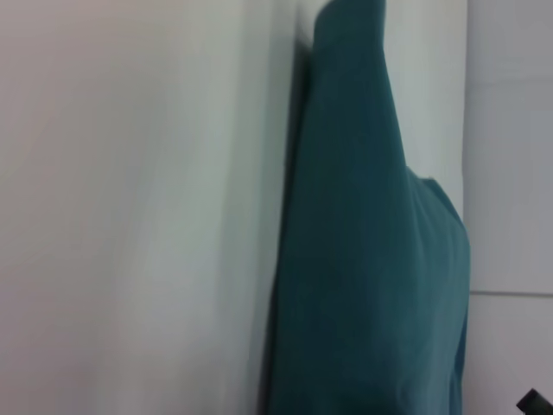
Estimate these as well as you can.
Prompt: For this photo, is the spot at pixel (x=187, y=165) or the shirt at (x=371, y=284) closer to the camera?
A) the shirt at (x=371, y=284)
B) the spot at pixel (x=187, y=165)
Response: B

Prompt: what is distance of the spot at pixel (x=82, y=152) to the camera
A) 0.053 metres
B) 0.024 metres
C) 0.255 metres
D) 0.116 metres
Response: D

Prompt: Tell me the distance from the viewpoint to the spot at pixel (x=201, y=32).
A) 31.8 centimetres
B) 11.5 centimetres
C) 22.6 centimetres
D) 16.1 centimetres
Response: D

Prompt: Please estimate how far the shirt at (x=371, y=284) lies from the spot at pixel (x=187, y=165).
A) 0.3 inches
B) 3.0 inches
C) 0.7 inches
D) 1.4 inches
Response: B

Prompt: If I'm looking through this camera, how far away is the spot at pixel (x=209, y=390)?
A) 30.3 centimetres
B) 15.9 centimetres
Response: B

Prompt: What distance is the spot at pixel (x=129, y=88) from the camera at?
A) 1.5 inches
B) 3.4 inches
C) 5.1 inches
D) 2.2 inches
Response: C

